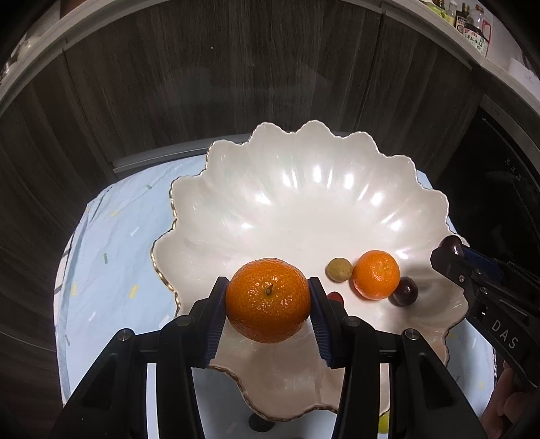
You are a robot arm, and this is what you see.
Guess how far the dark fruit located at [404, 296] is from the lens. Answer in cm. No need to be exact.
Depth: 15 centimetres.
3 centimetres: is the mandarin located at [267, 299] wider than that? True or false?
True.
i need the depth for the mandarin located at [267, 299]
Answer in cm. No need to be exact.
That's 9 centimetres.
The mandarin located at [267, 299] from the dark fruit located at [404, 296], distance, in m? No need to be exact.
About 0.15 metres.
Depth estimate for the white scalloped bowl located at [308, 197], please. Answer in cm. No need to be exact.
About 24 centimetres from the camera.
